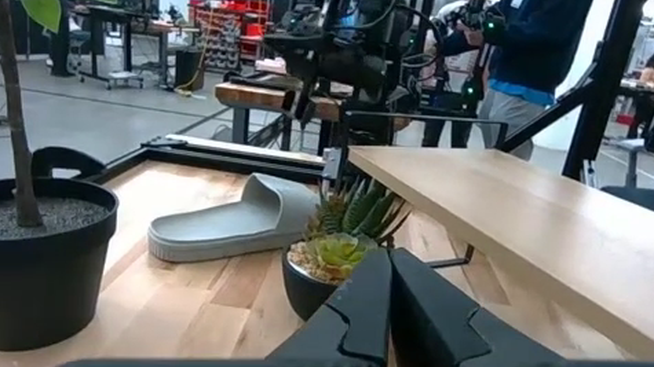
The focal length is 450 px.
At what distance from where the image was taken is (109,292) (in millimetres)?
408

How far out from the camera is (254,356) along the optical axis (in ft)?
1.143

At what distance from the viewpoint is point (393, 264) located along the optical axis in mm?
94

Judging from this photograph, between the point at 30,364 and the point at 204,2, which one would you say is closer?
the point at 30,364

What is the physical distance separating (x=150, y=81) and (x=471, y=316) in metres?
6.233

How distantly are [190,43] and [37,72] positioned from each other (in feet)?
6.383

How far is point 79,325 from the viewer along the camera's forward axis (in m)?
0.352

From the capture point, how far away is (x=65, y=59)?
17.505 feet

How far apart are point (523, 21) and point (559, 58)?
0.224m

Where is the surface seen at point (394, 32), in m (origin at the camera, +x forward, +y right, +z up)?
(0.645, 0.098, 0.219)

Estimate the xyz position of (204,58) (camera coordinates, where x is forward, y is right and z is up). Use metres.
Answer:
(5.338, -1.421, 1.460)

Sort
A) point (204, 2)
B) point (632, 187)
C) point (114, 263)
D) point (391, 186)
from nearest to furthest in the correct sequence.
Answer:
1. point (391, 186)
2. point (114, 263)
3. point (632, 187)
4. point (204, 2)

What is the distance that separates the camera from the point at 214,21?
197.10 inches

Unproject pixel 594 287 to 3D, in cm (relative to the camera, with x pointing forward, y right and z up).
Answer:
(20.8, 13.1, -5.1)

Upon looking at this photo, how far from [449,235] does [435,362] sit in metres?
0.580

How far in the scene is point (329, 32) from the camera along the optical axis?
1.898 feet

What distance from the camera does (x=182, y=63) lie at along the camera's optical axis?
5445 mm

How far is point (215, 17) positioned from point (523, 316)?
515.4 cm

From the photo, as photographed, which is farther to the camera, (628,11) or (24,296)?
(628,11)

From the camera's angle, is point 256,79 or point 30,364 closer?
point 30,364

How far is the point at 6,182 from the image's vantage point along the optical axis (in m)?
0.375

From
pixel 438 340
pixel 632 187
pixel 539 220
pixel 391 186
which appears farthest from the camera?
pixel 632 187

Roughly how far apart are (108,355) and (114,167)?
0.415m
